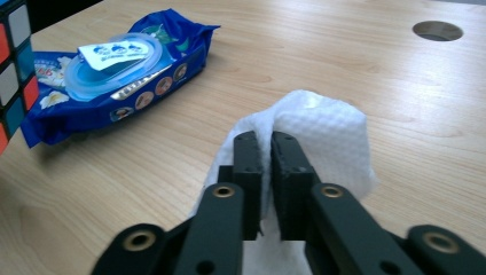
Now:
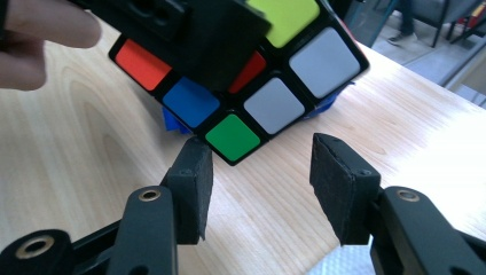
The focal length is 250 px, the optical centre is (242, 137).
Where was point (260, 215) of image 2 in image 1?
[142, 186]
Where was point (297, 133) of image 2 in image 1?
[182, 97]
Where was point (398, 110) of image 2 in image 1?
[287, 33]
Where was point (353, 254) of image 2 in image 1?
hidden
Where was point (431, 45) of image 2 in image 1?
out of view
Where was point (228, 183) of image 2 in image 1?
[111, 170]
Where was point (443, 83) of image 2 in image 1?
out of view
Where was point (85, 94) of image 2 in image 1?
out of view
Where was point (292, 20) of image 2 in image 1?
out of view
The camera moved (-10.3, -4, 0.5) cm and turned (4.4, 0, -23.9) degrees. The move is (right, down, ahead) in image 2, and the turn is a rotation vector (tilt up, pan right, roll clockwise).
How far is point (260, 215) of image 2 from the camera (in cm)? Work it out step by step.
In image 1: (142, 186)
Lens distortion: small
With the camera's turn undone = (142, 186) rotated by (-4.4, 0, 23.9) degrees = (125, 160)
Disparity in x = 125 − 260 = -135 px
Pixels from centre = 125 − 242 = -117 px
Depth = (focal length × move right − pixels from centre × move ahead) / disparity = (250 × (-10.3) − (-117) × 0.5) / (-135) = (-2575 − (-58.5)) / (-135) = -2516.5 / (-135) = 18.6 cm
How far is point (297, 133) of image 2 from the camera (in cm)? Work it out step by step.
In image 1: (182, 97)
Lens distortion: small
With the camera's turn undone = (182, 97) rotated by (-4.4, 0, 23.9) degrees = (200, 95)
Disparity in x = 200 − 297 = -97 px
Pixels from centre = 200 − 242 = -42 px
Depth = (focal length × move right − pixels from centre × move ahead) / disparity = (250 × (-10.3) − (-42) × 0.5) / (-97) = (-2575 − (-21)) / (-97) = -2554 / (-97) = 26.3 cm
